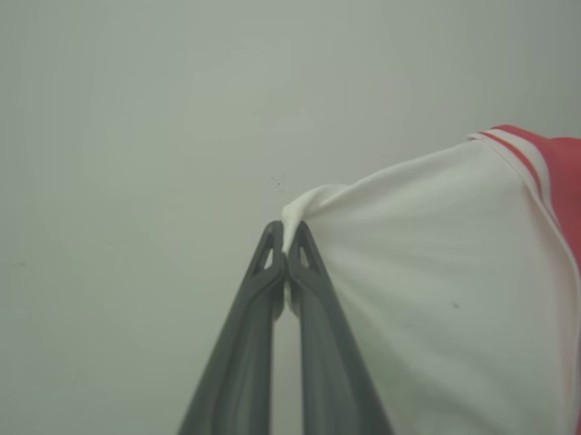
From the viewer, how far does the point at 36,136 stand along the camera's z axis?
38.0 centimetres

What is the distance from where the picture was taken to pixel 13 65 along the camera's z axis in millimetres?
369

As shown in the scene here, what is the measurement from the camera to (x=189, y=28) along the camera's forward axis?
41.3 cm

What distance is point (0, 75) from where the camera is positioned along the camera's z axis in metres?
0.37

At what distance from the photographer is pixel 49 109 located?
38.1 cm

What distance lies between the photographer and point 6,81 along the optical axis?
1.210 ft

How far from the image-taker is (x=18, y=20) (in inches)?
14.39

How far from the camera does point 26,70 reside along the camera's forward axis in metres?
0.37
